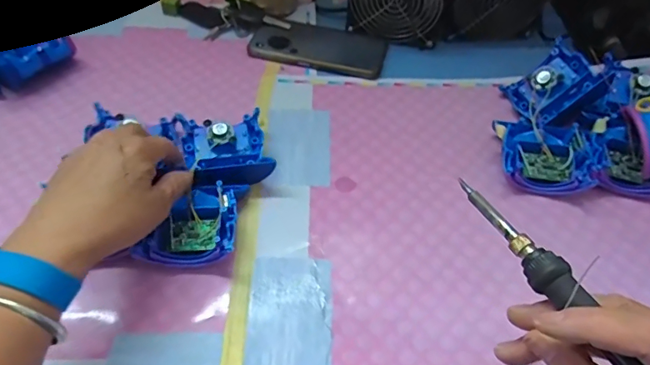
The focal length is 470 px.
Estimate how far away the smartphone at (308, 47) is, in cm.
60.6
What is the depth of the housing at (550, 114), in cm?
49.8
